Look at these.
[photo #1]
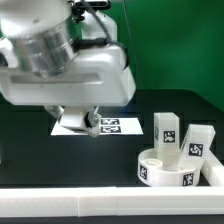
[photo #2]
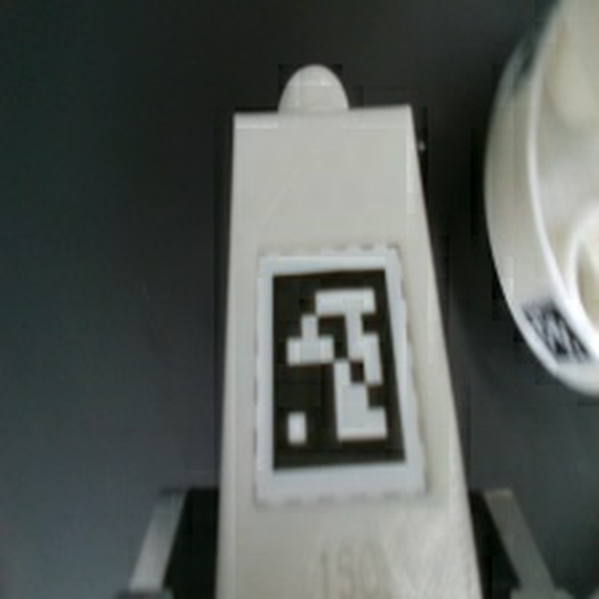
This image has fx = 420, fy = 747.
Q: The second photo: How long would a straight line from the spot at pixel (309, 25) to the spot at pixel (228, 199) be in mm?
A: roughly 58 mm
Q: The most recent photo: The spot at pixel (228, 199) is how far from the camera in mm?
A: The depth is 181 mm.
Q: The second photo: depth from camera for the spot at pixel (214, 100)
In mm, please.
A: Its depth is about 184 mm.
